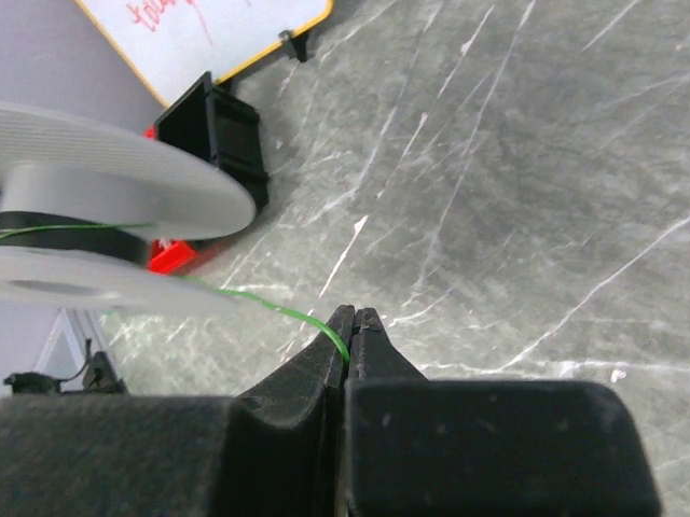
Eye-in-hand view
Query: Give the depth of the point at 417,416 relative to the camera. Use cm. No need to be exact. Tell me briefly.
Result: Looking through the camera, the point at 417,416 is about 3 centimeters away.
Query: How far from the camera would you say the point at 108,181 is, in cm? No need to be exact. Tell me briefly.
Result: The point at 108,181 has a depth from the camera of 26 centimeters.
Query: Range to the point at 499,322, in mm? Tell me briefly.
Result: The point at 499,322 lies at roughly 360 millimeters from the camera.
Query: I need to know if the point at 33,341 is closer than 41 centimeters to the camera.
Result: no
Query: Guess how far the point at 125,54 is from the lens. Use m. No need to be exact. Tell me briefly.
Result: The camera sees the point at 125,54 at a depth of 0.68 meters.
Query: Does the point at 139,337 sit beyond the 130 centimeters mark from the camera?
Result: no
